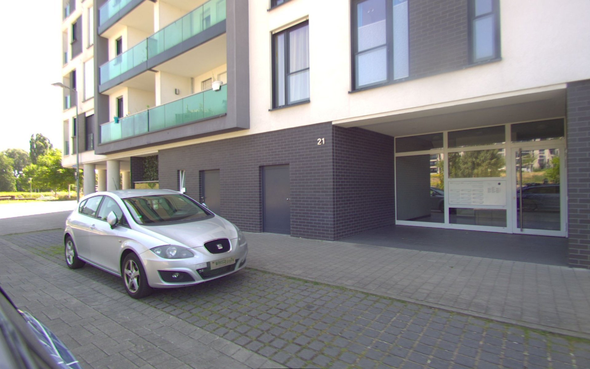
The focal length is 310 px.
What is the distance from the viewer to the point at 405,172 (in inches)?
409

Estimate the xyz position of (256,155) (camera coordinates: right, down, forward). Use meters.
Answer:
(-1.04, -0.84, 9.40)

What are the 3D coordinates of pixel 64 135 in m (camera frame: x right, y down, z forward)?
(-14.90, -3.09, 20.25)

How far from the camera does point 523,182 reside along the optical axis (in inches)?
317

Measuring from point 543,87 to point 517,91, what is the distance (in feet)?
1.17

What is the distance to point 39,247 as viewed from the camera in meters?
8.07

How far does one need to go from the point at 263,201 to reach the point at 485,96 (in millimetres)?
6157

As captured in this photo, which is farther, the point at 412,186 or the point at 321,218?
the point at 412,186

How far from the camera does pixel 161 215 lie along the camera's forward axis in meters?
6.24

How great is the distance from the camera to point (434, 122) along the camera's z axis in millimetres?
8443

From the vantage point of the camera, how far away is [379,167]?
975 centimetres

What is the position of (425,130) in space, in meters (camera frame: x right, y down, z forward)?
(4.27, -1.61, 9.70)

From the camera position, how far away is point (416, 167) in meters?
12.2

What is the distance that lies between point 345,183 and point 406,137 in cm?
474

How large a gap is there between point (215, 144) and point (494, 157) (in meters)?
10.6

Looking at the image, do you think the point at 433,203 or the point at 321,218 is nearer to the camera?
the point at 321,218

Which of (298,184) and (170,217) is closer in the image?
(170,217)

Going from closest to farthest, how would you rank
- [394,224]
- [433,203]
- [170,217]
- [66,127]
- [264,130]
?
[170,217]
[264,130]
[394,224]
[433,203]
[66,127]

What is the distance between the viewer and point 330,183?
780 centimetres

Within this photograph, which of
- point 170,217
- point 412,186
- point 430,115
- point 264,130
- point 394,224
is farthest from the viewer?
point 412,186

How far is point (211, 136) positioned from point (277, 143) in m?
2.96

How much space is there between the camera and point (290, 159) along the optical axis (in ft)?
28.0

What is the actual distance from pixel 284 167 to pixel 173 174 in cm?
562
